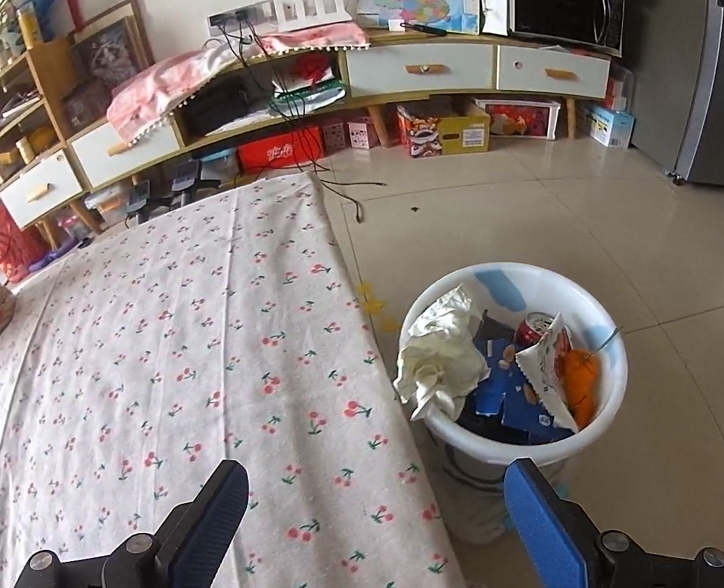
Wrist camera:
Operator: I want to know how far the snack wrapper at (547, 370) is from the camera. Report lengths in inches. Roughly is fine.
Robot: Around 11 inches.
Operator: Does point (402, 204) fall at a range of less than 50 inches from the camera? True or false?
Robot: true
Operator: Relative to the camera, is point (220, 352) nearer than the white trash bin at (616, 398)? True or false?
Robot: false
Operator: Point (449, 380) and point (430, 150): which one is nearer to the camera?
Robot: point (449, 380)
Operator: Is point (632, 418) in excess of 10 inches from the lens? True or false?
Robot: true
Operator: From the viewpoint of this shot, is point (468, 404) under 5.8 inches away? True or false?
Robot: false
